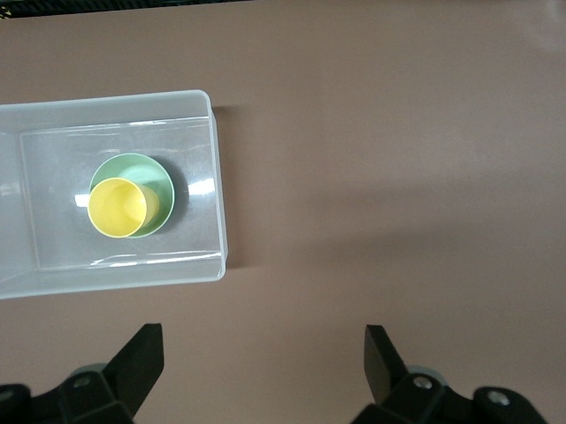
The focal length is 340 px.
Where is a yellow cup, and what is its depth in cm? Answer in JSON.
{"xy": [122, 205], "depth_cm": 49.6}
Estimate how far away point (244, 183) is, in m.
0.53
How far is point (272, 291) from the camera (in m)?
0.54
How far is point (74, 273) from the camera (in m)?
0.52
